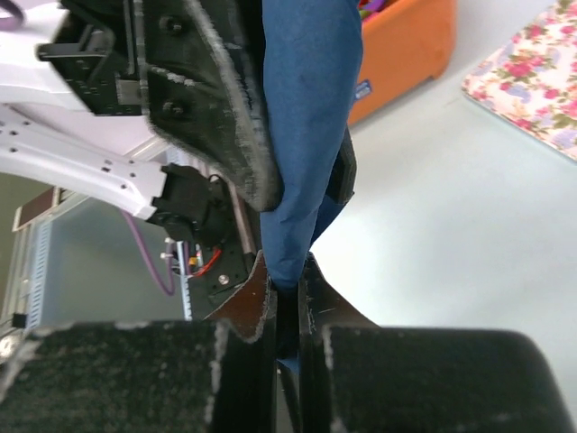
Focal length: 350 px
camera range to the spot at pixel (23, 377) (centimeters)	3.1
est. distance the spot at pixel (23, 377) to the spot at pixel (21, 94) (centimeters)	30.5
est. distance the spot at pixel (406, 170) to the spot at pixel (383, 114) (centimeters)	11.0
